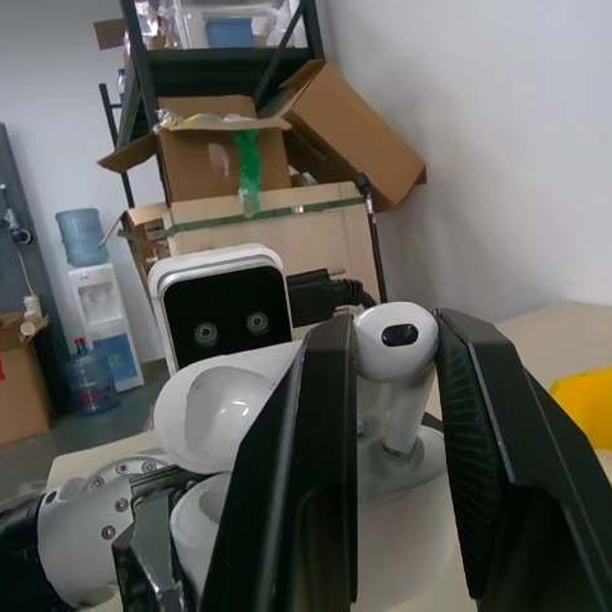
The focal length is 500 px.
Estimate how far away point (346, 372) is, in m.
0.071
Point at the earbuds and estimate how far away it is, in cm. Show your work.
Location: (394, 342)
Edge pixels: (396, 302), (396, 455)
Size in pixels = 455 - 302 = 153 px
Real size ≈ 3.1 cm
Depth = focal length · real size / size in pixels = 500 · 3.1 / 153 = 10.1 cm
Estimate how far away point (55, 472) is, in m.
0.594
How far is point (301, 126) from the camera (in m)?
1.011
